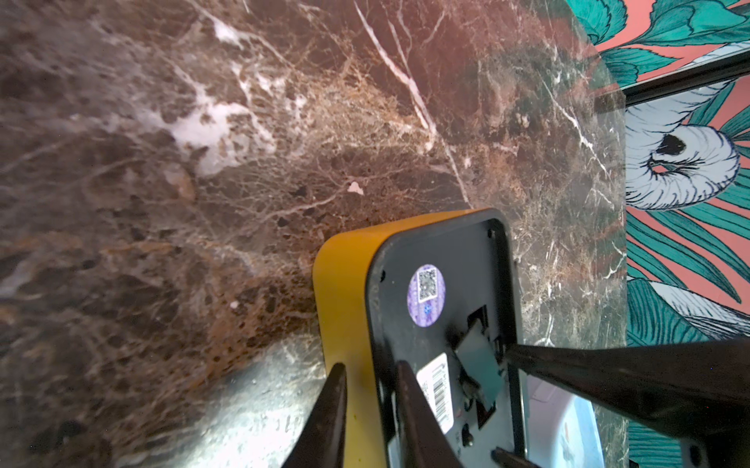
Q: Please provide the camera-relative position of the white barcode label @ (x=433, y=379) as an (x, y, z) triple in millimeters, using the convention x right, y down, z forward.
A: [27, 59, 109]
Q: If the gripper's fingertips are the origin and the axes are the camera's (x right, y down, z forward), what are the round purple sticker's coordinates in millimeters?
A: [23, -23, 12]
